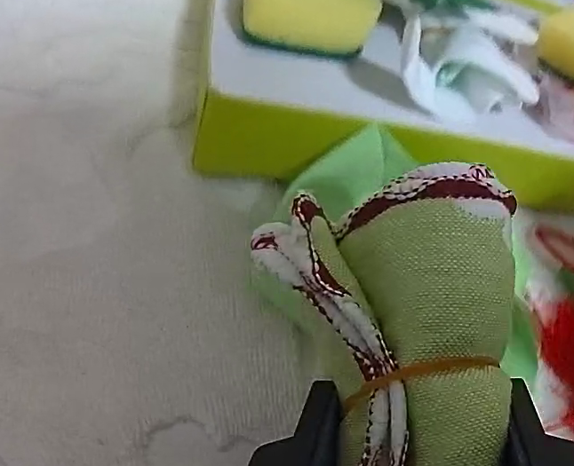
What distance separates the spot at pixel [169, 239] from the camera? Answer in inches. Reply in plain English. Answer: The camera is separated from the spot at pixel [169, 239] by 6.7 in.
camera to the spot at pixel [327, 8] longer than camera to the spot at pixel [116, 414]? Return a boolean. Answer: True
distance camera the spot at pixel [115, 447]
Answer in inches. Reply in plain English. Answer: Seen from the camera, the spot at pixel [115, 447] lies at a depth of 5.1 in.
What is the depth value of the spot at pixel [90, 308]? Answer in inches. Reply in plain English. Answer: The camera sees the spot at pixel [90, 308] at a depth of 5.9 in.
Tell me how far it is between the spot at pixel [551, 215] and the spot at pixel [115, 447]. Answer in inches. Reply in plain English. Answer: From the spot at pixel [551, 215] to the spot at pixel [115, 447] it is 7.8 in.
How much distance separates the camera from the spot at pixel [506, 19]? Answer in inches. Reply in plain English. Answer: Judging by eye, the spot at pixel [506, 19] is 9.9 in from the camera.
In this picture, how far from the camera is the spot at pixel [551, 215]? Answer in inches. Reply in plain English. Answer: The scene depth at the spot at pixel [551, 215] is 8.7 in.
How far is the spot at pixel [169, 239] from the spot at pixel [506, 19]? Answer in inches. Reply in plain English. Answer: Measured in 3D, the distance from the spot at pixel [169, 239] to the spot at pixel [506, 19] is 8.0 in.
